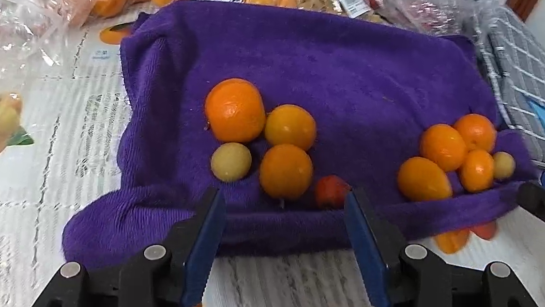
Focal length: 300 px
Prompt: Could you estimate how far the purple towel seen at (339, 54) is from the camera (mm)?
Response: 296 mm

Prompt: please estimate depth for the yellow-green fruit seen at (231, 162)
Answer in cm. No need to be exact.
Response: 17 cm

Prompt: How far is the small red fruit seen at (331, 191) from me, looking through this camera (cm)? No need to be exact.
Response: 17 cm

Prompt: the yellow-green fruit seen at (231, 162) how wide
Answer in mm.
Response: 25 mm

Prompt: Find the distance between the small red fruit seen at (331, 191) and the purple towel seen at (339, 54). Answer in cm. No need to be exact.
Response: 17 cm

